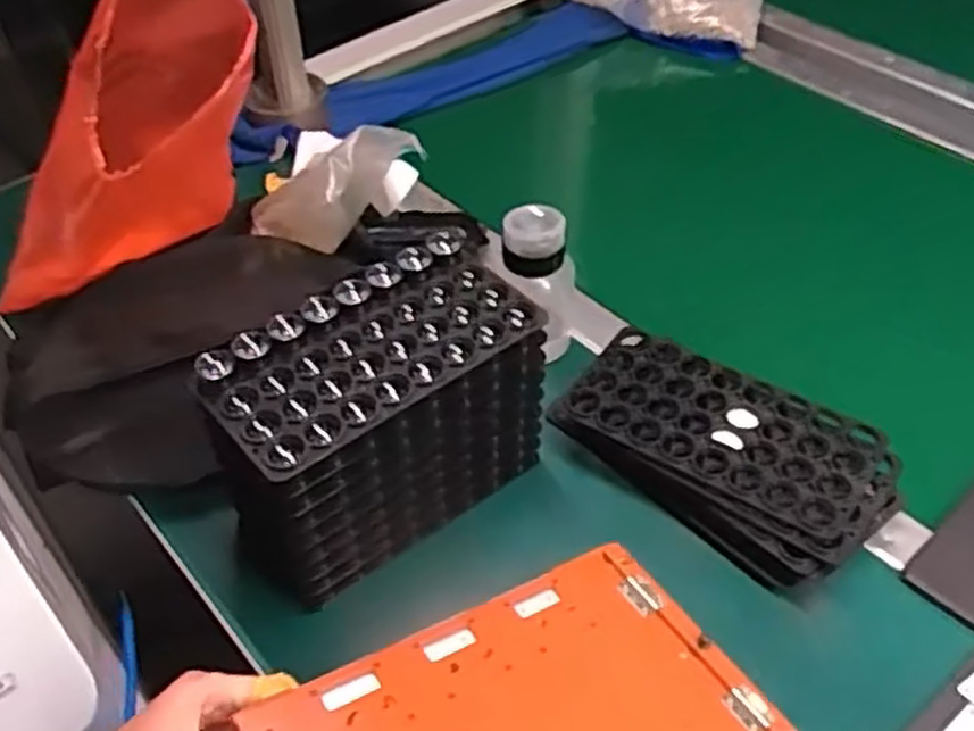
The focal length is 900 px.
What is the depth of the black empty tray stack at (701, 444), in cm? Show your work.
Endpoints: (609, 341), (871, 538)
True span ≈ 22.2 cm
Span in the image = √((871 − 609)² + (538 − 341)²) = 328 px
Depth = focal length × true span ÷ span in the image = 900 × 22.2 ÷ 328 = 60.9 cm
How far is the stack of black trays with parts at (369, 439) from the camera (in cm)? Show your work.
Endpoints: (230, 494), (543, 319)
True span ≈ 22.7 cm
Span in the image = √((543 − 230)² + (494 − 319)²) = 359 px
Depth = focal length × true span ÷ span in the image = 900 × 22.7 ÷ 359 = 56.9 cm
